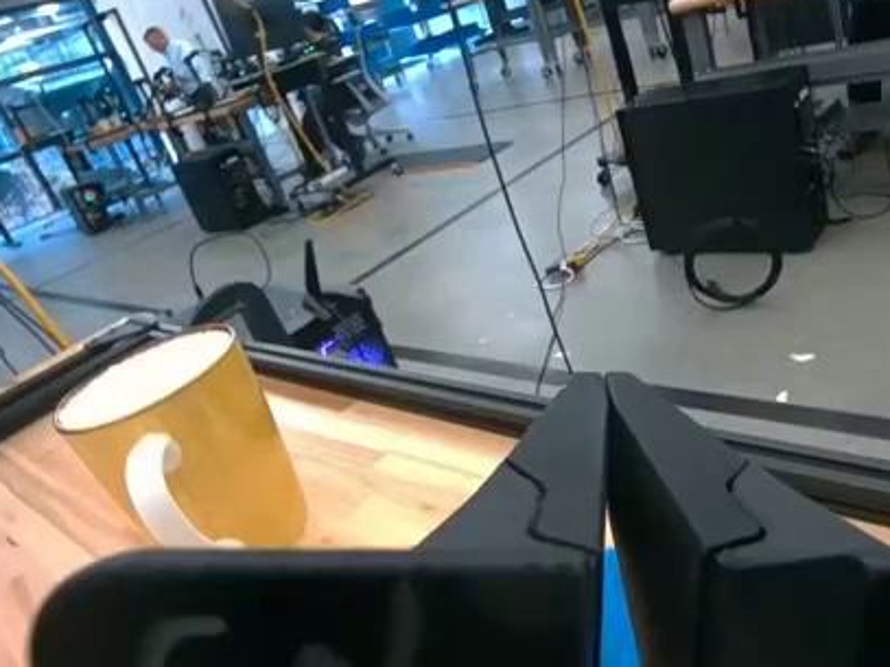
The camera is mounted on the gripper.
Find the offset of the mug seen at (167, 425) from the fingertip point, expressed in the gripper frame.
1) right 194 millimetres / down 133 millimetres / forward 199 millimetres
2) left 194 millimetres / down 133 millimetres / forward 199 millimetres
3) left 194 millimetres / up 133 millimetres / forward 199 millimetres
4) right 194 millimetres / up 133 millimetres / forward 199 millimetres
2
